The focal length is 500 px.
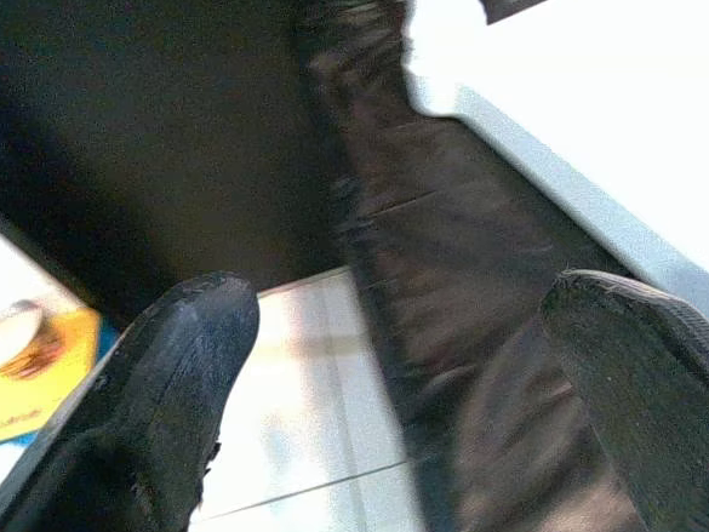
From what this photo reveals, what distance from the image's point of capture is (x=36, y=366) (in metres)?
0.859

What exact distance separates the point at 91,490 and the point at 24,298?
3.184ft

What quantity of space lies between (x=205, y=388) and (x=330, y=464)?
816mm

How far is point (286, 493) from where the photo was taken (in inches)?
32.57

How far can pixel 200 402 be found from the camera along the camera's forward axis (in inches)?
3.06

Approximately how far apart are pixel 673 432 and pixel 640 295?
0.068 ft

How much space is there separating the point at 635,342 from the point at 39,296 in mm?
988

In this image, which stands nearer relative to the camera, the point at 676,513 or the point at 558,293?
the point at 676,513

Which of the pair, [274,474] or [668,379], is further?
[274,474]

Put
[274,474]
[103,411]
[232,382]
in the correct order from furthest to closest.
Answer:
[274,474]
[232,382]
[103,411]

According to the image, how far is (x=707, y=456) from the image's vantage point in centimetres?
6.1

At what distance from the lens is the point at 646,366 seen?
7.1 centimetres

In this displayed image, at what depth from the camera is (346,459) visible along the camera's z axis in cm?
82.7

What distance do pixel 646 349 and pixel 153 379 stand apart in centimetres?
7.0

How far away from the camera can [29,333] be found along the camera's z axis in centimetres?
84.0

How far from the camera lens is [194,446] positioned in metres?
0.076

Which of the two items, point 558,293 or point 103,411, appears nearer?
point 103,411

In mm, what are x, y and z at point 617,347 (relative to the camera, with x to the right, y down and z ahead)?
(42, 13, 78)

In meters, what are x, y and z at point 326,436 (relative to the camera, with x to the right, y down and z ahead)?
(-0.048, 0.295, 0.853)

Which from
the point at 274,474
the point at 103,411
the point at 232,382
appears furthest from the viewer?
the point at 274,474

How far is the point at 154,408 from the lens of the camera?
6.6cm

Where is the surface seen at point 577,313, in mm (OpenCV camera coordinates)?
(41, 9, 91)
